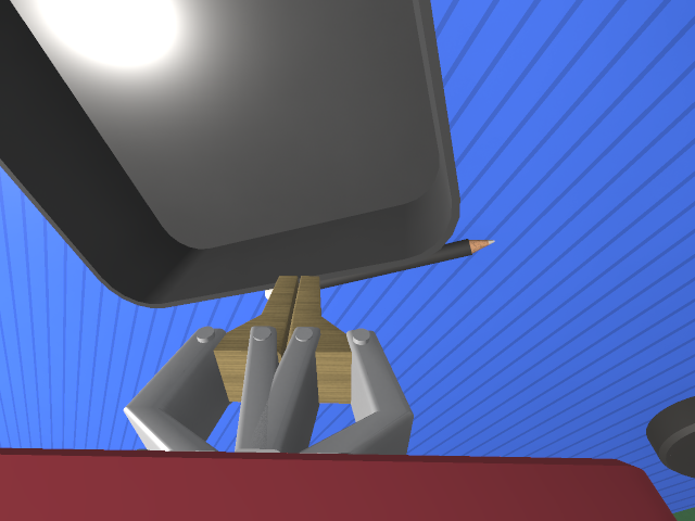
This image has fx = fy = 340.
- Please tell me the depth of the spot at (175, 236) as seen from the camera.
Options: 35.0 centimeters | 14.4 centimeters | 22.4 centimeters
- 22.4 centimeters
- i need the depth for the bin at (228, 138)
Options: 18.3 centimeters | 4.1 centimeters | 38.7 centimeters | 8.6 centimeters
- 18.3 centimeters
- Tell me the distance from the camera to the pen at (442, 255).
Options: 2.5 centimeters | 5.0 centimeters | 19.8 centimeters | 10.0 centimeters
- 19.8 centimeters
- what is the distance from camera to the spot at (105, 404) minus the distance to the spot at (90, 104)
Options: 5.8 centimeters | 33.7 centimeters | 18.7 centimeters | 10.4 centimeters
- 18.7 centimeters
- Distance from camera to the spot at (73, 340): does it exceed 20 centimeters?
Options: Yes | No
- Yes
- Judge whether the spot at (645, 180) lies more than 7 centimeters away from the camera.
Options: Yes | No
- Yes
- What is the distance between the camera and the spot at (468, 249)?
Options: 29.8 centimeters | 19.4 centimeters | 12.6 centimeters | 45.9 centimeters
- 19.4 centimeters
